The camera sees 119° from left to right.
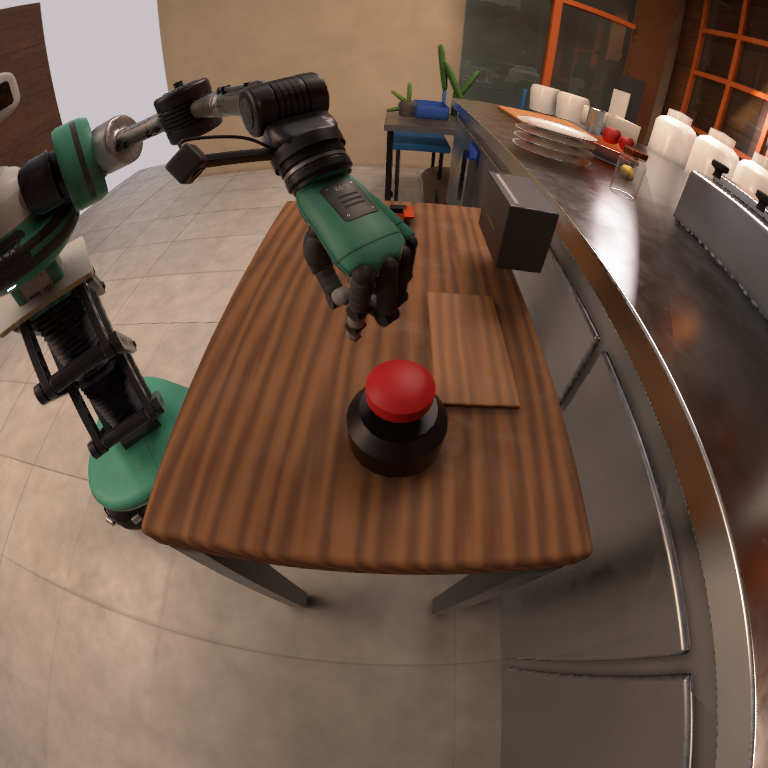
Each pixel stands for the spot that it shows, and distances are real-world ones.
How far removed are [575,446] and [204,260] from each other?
240.4 cm

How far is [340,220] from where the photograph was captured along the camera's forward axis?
0.256 meters

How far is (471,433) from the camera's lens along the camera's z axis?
41.7 cm

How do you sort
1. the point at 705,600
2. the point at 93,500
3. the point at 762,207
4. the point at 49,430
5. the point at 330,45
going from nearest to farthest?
the point at 705,600
the point at 762,207
the point at 93,500
the point at 49,430
the point at 330,45

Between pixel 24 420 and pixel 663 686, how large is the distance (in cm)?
252.8

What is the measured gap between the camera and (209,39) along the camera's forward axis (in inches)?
84.77

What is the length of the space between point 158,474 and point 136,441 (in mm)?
861

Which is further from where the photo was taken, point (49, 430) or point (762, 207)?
point (49, 430)

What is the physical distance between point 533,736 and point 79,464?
6.085 feet

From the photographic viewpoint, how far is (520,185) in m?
0.521

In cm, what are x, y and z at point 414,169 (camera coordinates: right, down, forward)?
(31.3, -220.1, 334.9)

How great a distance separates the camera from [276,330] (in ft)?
1.697

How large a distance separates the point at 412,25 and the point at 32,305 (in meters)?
3.592

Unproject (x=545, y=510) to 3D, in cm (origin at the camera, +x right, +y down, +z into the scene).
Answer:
(17.4, 13.6, 35.6)

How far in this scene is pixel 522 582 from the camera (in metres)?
0.463

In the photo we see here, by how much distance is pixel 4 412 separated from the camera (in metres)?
1.338

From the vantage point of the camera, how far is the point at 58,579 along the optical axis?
892 millimetres

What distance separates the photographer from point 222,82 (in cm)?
254.9

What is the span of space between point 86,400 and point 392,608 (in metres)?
1.691

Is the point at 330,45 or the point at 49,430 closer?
the point at 49,430

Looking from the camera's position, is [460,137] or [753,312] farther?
[460,137]

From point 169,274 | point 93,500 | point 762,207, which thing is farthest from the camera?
point 169,274

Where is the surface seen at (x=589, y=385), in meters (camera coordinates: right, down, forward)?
(0.344, 0.003, 0.553)
